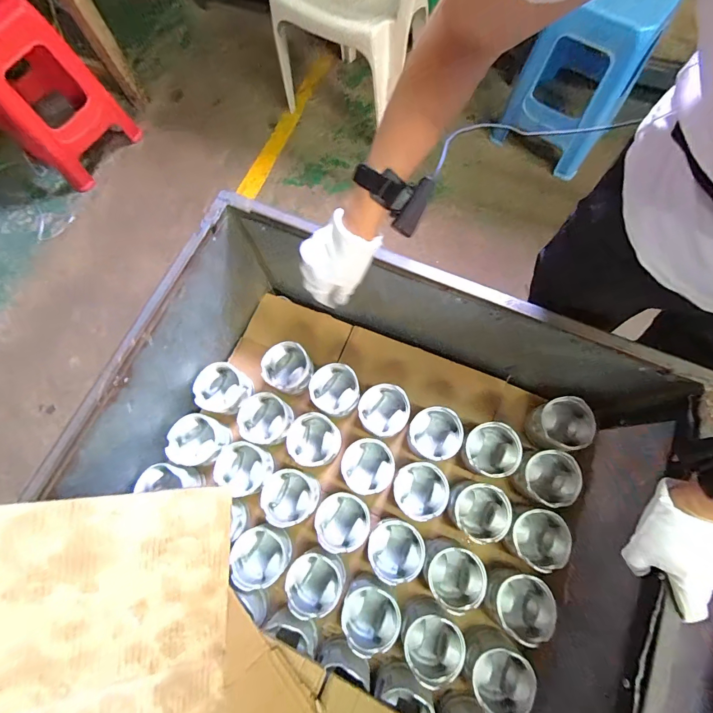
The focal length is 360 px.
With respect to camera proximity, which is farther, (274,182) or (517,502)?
(274,182)

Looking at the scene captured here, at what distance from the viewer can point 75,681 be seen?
18.15 inches

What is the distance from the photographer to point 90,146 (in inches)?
52.28

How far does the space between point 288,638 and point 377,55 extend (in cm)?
147.5

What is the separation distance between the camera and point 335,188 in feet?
4.447

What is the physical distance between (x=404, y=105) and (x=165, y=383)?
55.4 cm

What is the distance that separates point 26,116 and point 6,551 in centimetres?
137.8

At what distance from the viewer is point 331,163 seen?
1.398m

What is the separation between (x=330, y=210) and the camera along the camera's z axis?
133.4 cm

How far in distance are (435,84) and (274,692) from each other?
807 mm

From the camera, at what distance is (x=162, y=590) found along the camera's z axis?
20.37 inches

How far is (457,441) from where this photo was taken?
628 mm

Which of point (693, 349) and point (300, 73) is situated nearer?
point (693, 349)

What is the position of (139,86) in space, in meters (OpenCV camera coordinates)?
(-0.893, -1.110, 1.486)

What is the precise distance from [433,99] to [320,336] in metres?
0.492

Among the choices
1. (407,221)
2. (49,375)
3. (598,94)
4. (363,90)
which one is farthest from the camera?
(363,90)

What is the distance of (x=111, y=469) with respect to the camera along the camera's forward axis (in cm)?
59.3

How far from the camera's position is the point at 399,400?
0.692m

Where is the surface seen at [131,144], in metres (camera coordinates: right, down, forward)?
(-0.867, -0.815, 1.389)

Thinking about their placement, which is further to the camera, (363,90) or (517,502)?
(363,90)

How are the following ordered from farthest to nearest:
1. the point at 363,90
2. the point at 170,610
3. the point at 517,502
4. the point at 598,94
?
the point at 363,90 > the point at 598,94 > the point at 517,502 > the point at 170,610

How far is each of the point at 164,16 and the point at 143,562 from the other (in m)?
2.360

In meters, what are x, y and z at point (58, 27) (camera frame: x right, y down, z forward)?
(-1.303, -1.437, 1.578)
